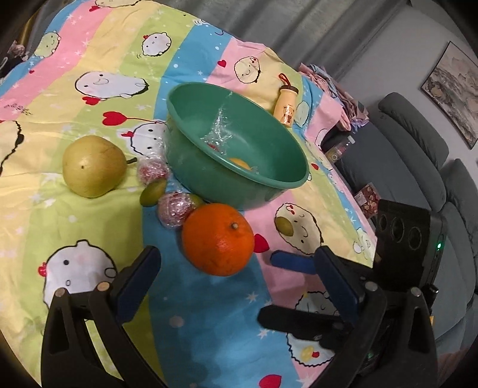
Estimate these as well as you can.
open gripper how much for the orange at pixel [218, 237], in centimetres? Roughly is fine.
6
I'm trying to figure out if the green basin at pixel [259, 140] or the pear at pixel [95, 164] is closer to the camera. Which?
pear
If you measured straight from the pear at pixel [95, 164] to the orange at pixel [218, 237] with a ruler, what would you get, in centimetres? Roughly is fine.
11
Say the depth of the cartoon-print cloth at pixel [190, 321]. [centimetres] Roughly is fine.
11
